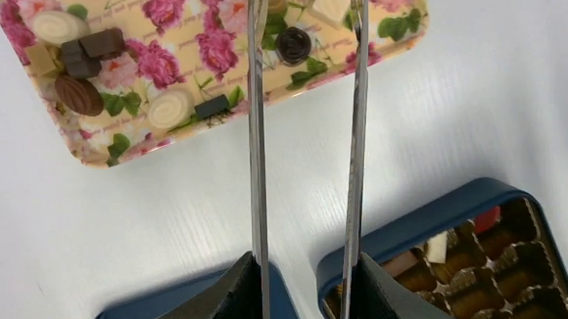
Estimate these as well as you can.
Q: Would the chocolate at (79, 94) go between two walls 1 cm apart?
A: No.
